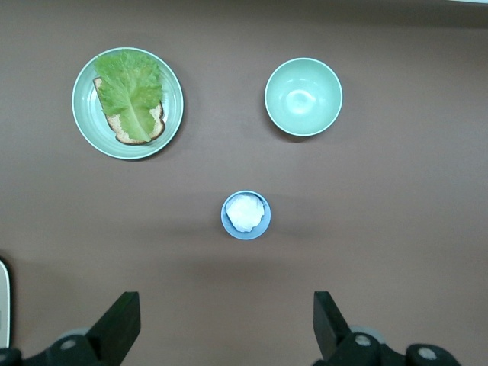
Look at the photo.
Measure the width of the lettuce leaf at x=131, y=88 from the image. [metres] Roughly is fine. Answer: 0.11
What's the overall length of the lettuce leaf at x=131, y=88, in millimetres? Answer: 163
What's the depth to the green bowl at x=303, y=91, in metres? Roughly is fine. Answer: 0.55
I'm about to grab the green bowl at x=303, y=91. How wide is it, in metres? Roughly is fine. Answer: 0.13
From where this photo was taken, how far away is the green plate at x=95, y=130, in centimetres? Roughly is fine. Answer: 54
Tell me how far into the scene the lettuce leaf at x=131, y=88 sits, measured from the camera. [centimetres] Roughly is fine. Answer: 52
